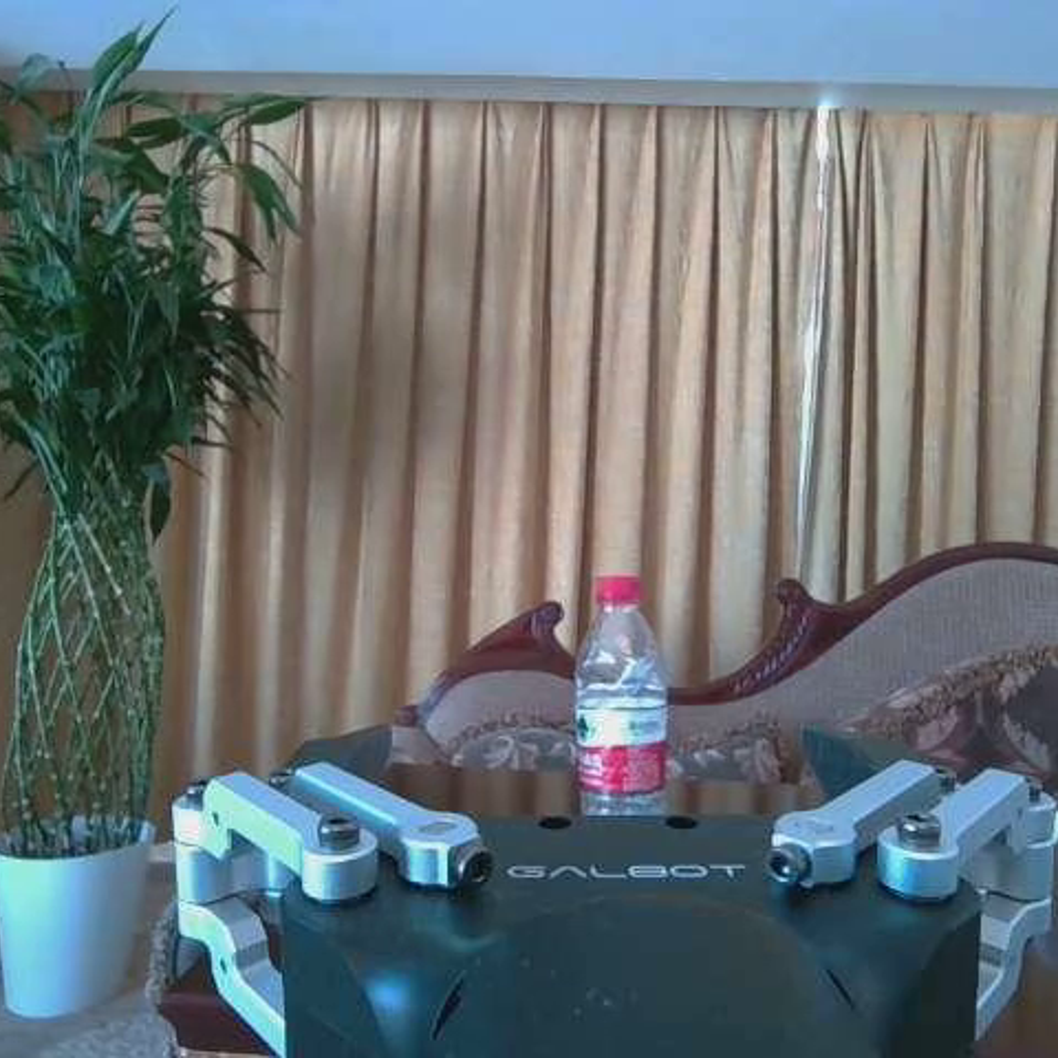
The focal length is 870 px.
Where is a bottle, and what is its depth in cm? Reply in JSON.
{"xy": [620, 697], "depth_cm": 59.4}
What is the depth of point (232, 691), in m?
2.589
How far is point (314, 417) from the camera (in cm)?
260.3
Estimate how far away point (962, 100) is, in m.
2.508
